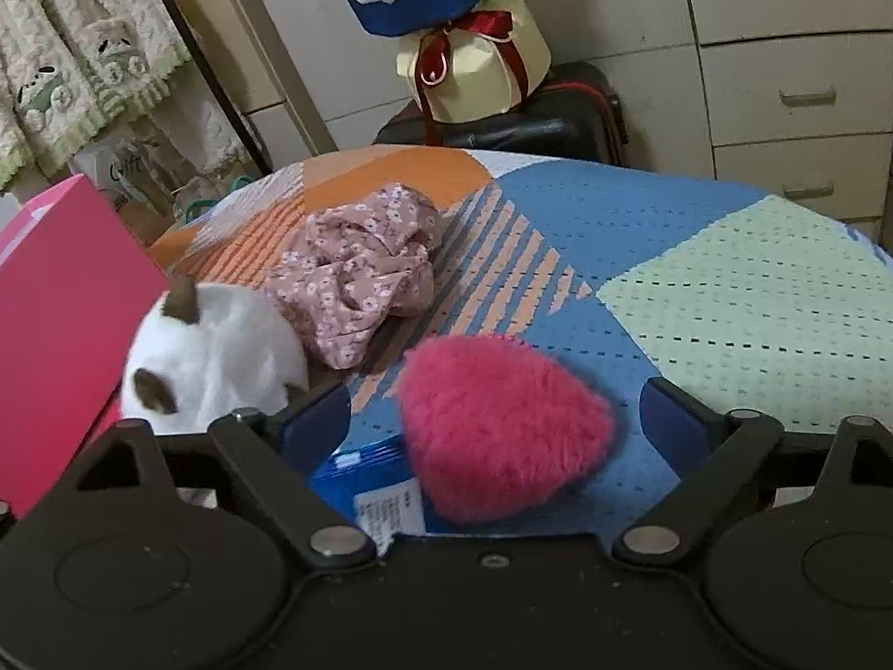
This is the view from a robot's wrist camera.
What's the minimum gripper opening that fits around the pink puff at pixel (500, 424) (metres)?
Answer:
Approximately 0.061 m
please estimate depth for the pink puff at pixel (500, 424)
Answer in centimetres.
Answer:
Approximately 14.2 cm
